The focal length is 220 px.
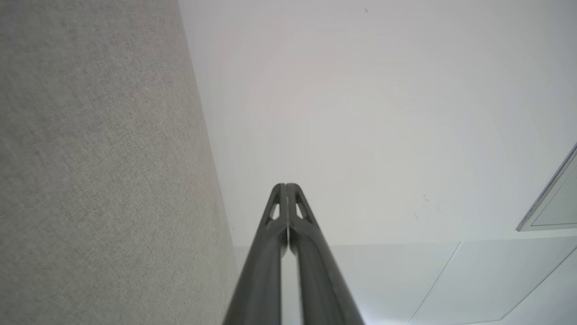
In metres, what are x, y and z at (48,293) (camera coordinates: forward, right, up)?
(0.123, -0.146, -0.084)

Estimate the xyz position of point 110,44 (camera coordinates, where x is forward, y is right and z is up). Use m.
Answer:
(0.172, -0.144, 0.089)

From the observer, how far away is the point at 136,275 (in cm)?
18.9

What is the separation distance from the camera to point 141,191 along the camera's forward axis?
0.654 ft

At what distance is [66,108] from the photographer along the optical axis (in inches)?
5.38

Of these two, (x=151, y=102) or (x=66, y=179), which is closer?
(x=66, y=179)

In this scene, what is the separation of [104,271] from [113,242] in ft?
0.069

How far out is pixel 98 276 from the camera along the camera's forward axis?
0.155m

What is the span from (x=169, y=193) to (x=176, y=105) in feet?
0.342

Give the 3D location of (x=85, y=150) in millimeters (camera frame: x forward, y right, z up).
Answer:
(150, -142, 3)

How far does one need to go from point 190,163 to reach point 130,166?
0.325 feet

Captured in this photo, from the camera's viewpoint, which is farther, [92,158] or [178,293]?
[178,293]

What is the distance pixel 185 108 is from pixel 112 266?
0.619ft

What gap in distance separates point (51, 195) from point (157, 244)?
0.364ft

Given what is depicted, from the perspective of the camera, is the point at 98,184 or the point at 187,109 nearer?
the point at 98,184

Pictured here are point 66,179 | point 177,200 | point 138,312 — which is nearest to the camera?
point 66,179

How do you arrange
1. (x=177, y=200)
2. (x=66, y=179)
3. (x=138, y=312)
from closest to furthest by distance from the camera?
(x=66, y=179) → (x=138, y=312) → (x=177, y=200)

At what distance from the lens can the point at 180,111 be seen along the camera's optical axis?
27.1 centimetres

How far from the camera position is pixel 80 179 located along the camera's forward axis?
0.476ft

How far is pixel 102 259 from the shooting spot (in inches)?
6.28

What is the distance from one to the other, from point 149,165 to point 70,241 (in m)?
0.087

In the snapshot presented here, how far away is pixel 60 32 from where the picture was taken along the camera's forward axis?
13.3 cm

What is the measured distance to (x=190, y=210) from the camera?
27.8cm
